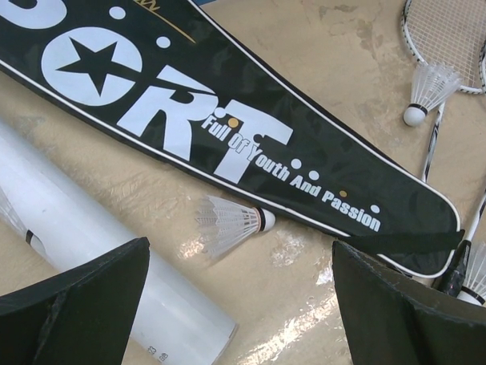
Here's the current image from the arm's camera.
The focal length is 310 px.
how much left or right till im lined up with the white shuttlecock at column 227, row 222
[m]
0.018 to the left
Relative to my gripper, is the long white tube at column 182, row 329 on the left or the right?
left
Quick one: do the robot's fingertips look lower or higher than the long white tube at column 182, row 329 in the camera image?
higher
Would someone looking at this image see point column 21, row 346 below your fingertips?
yes
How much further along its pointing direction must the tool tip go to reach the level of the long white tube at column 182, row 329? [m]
0.005
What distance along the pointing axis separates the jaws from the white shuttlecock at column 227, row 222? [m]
0.096
